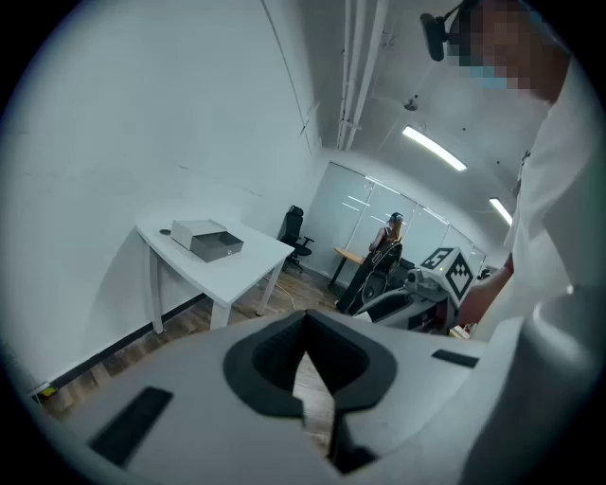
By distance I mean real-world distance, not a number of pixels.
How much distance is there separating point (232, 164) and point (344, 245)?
8.466 ft

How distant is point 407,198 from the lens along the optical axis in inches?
102.88

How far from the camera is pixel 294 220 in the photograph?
2740 mm

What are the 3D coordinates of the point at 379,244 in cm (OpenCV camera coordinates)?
(115.6, 4.5, 204.4)

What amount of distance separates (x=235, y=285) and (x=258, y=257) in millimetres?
291

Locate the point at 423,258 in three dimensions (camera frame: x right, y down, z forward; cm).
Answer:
(275.0, 37.2, 271.1)

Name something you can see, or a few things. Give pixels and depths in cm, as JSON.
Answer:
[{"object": "person", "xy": [390, 236], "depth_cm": 192.9}, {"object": "box", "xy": [206, 238], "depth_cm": 55.4}]

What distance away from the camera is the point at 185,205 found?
0.623 meters

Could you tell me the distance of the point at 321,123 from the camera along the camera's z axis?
195.1cm

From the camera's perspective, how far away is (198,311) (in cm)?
92.0

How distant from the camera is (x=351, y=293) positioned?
211.1 centimetres

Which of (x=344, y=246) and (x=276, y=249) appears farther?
(x=344, y=246)

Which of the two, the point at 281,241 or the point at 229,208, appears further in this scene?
the point at 281,241

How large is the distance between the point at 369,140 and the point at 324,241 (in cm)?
239.2

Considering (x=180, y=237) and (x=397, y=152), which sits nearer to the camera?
(x=180, y=237)

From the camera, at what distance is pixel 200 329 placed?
0.801 m

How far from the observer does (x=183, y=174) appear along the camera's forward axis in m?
0.530

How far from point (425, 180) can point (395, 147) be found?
988 millimetres
